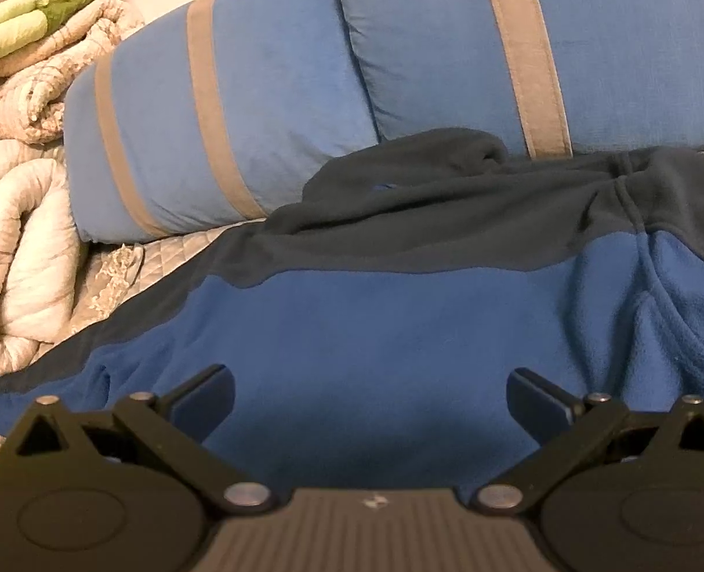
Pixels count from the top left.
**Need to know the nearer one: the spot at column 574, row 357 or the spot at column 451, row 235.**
The closer one is the spot at column 574, row 357.

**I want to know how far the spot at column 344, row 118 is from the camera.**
0.431 meters from the camera.

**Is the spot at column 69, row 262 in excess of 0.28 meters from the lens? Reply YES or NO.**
YES.

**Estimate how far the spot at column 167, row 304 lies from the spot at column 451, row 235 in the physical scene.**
roughly 0.278 meters

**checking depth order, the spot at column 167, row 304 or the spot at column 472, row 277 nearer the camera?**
The spot at column 472, row 277.

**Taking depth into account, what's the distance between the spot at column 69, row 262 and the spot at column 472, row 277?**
My estimate is 0.685 meters.

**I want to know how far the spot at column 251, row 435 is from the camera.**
Looks like 0.262 meters.

